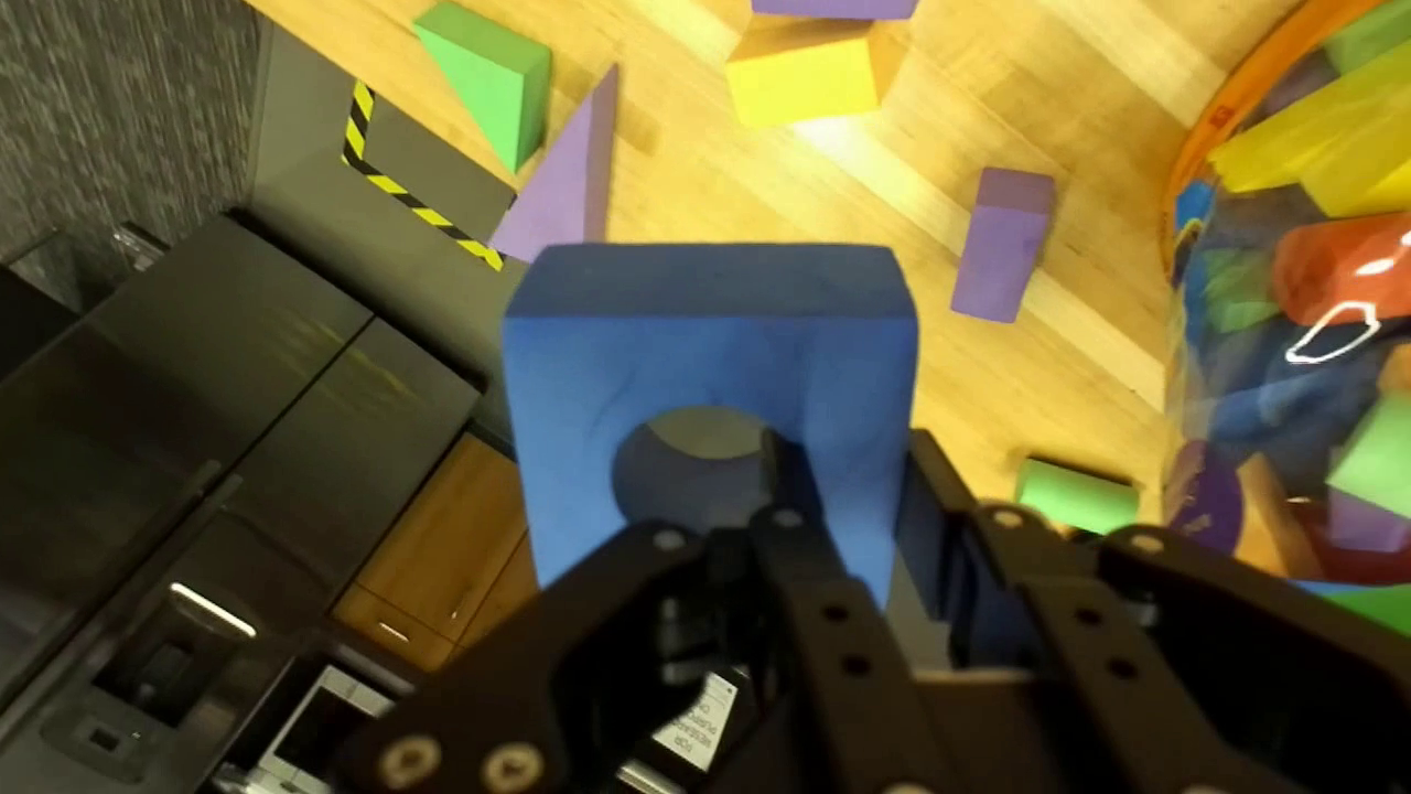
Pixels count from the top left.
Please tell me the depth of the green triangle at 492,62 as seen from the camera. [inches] Around 18.2 in
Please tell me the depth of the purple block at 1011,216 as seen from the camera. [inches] Around 16.4 in
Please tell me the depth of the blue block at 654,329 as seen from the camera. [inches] Around 5.7 in
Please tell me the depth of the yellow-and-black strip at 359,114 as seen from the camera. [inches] Around 75.6 in
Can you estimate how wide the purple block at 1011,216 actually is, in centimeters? Around 3.7 cm
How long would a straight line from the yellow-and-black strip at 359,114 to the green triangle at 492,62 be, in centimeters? Around 168.8 cm
